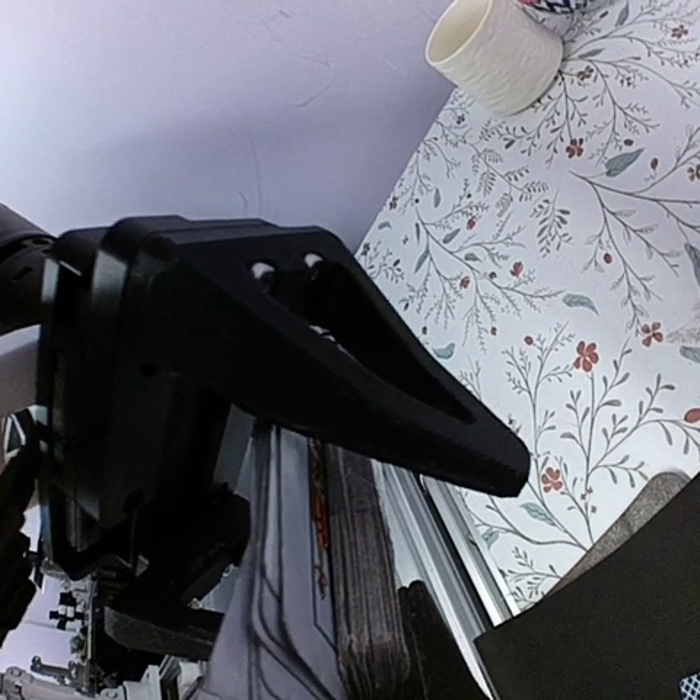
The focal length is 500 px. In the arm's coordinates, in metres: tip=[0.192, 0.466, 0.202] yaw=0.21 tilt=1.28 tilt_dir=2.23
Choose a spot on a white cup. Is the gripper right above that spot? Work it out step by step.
White cup: at (486, 44)
Going straight down, the gripper lands at: (697, 577)
Gap right in the picture ≈ 0.028 m, after correcting for the viewing angle (in raw pixels, the point is left of the landing spot)
Gap up in the picture ≈ 0.376 m
Picture right, in the arm's axes = (cos(yaw), sin(yaw)) = (cos(0.21), sin(0.21)) = (0.978, 0.208)
Picture up, in the arm's axes = (-sin(yaw), cos(yaw)) = (-0.208, 0.978)
Move = gap right × picture right + gap up × picture up = 0.028 × (0.978, 0.208) + 0.376 × (-0.208, 0.978) = (-0.051, 0.374) m
Target = tip + move = (0.192, 0.466) + (-0.051, 0.374) = (0.141, 0.840) m
Length of the move = √((-0.051)² + 0.374²) = 0.377 m
Lined up (within 0.02 m)? 0.377 ≥ 0.02, so no
